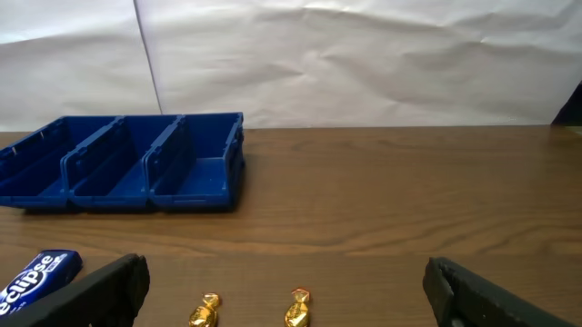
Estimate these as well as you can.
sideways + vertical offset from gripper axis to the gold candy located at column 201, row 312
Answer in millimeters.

Left 80 mm; down 164 mm.

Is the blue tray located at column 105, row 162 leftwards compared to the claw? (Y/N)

Y.

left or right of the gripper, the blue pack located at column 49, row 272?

Left.

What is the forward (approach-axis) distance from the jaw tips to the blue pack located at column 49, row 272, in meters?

Roughly 0.120 m.

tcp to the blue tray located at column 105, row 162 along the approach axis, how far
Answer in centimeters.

Roughly 29.9 cm.

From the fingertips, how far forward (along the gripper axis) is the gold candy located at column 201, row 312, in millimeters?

Roughly 94 mm.

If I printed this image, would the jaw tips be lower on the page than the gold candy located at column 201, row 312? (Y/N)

N.

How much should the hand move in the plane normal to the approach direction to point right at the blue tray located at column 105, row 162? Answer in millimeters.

Left 269 mm; down 122 mm.

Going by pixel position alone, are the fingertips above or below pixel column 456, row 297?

Above.

